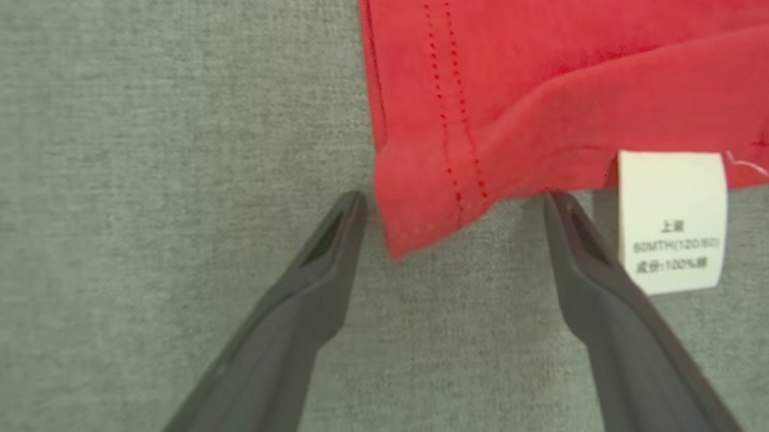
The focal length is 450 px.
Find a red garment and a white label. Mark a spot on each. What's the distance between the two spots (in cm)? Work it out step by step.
Red garment: at (758, 0), depth ≈ 11.3 cm
White label: at (671, 180), depth ≈ 9.7 cm
Difference in the image plane ≈ 5.5 cm
Depth difference = 11.3 - 9.7 = 1.6 cm
Distance = √(difference in the image plane² + depth difference²) = √(5.5² + 1.6²) = 5.7 cm
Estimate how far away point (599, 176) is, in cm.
10.2
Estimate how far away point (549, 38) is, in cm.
10.5
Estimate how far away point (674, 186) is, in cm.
9.7
